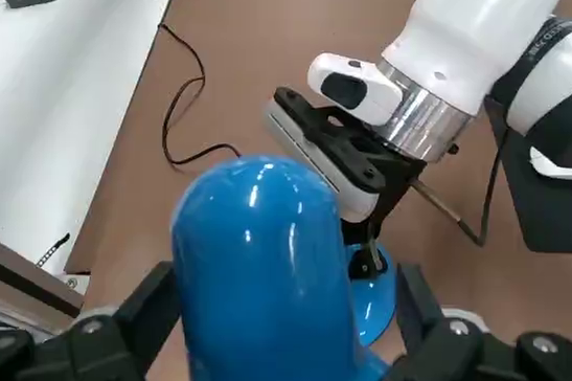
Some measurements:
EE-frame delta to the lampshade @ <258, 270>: 1 cm left / 2 cm up / 3 cm back
